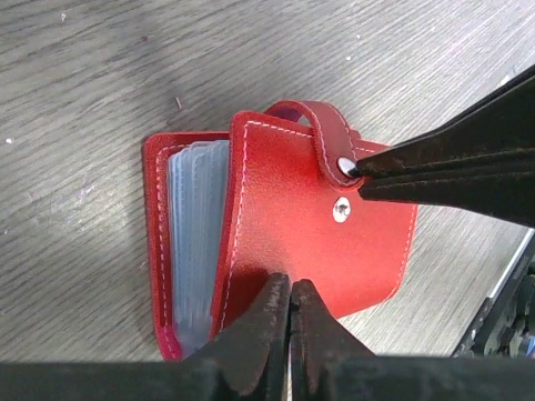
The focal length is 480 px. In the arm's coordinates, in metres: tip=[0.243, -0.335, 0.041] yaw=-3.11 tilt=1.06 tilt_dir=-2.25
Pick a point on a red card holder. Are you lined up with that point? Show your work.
Red card holder: at (283, 236)
Going straight down, the gripper lands at: (227, 271)
Offset right in the picture ≈ 0.000 m
Offset up in the picture ≈ 0.016 m
Picture right, in the arm's axes = (cos(yaw), sin(yaw)) = (cos(-3.11), sin(-3.11)) = (-1.000, -0.032)
Picture up, in the arm's axes = (-sin(yaw), cos(yaw)) = (0.032, -1.000)
Move = offset right × picture right + offset up × picture up = 0.000 × (-1.000, -0.032) + 0.016 × (0.032, -1.000) = (0.001, -0.016) m
Goal = tip + move = (0.243, -0.335) + (0.001, -0.016) = (0.244, -0.351) m
Distance to move = √(0.001² + (-0.016)²) = 0.016 m
Lined up (within 0.02 m)? 0.016 < 0.02, so yes
